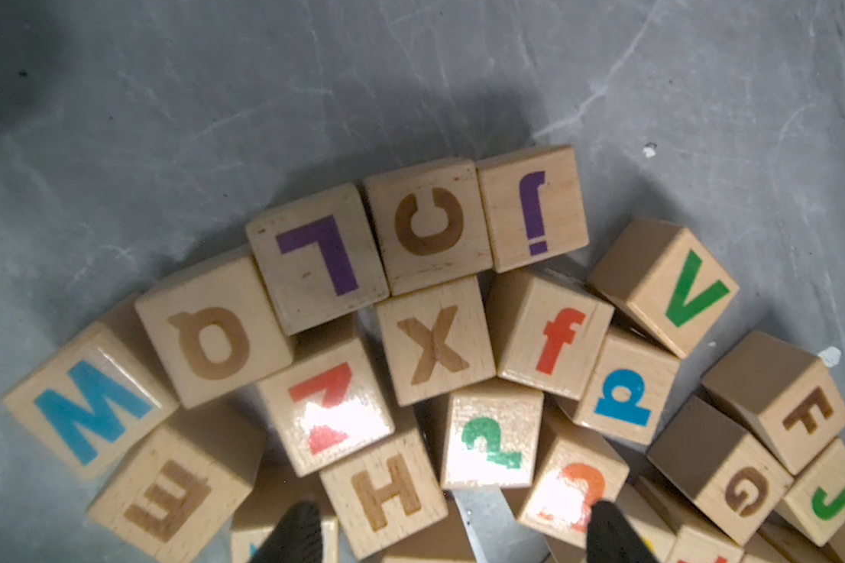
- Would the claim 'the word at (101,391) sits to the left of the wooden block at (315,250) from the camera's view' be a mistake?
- No.
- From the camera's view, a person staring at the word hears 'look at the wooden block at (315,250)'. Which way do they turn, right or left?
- Right.
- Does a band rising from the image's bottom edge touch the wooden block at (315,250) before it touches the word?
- No.
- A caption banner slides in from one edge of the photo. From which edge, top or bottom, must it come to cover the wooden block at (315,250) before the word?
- Top.
